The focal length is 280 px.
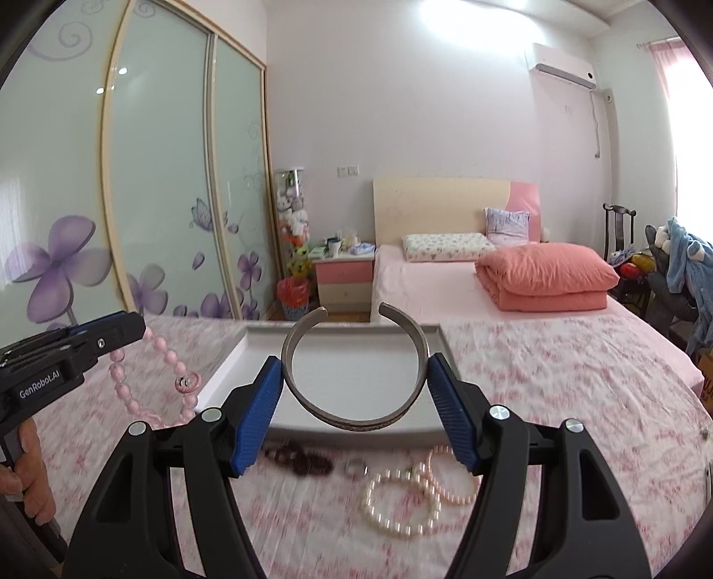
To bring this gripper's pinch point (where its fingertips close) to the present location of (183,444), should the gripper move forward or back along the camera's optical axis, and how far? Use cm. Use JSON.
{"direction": "back", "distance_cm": 7.3}

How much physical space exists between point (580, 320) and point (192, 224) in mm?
1657

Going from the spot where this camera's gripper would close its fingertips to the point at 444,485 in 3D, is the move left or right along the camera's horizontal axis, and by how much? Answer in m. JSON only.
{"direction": "right", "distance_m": 0.079}

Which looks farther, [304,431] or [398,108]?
[398,108]

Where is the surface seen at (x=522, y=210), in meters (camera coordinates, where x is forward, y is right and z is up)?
(1.992, 1.441, 0.676)

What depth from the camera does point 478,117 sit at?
72.69 inches

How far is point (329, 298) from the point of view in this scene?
2164 millimetres

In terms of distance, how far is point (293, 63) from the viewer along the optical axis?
1.808 meters

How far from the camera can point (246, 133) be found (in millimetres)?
1743

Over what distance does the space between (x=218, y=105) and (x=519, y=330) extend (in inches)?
76.61

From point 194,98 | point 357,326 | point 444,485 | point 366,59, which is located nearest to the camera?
point 444,485

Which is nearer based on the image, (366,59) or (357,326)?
(357,326)

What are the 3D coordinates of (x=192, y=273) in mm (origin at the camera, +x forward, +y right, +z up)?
(1297, -880, 84)

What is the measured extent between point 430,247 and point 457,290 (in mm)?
533

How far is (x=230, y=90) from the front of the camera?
1413 mm

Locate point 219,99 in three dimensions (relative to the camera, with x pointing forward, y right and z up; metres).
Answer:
(1.309, -0.888, 1.234)

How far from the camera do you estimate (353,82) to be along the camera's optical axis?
185.5 centimetres

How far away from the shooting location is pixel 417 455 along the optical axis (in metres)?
0.230

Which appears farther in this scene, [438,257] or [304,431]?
[438,257]

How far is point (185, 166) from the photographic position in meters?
1.163

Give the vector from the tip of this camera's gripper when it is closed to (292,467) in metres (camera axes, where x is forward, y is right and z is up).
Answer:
(0.092, -0.063, -0.136)

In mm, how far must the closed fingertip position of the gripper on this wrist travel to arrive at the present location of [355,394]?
216

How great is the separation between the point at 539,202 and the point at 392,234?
1.446 metres

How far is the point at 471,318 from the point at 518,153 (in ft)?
5.953

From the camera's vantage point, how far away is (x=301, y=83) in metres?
1.885

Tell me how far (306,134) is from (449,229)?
1451 mm

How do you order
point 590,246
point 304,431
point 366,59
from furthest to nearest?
point 590,246 → point 366,59 → point 304,431
